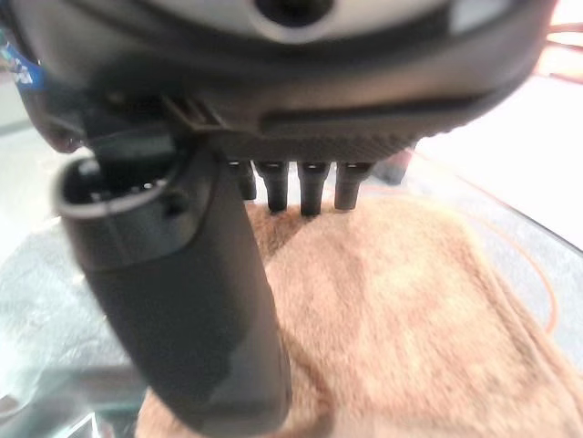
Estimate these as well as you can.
Compared to the point at (424, 75), how much farther from the lens is the point at (279, 393)? Roughly is fine.

I'd say 0.04 m.

Camera distance of the point at (124, 120)? Roughly is fine.

The camera is 0.05 m from the point at (124, 120).

i need the depth for the point at (397, 90)
Roughly is fine.

Somewhere near 0.05 m.

